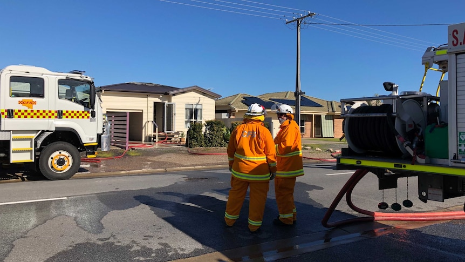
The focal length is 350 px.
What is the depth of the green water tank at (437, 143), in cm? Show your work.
Edge pixels: (435, 124), (435, 158)
Physical size ≈ 37.5 cm
Apparent size = 158 - 124 = 34 px
Distance from the camera = focal length × physical size / apparent size = 350 × 37.5 / 34 = 386.0 cm
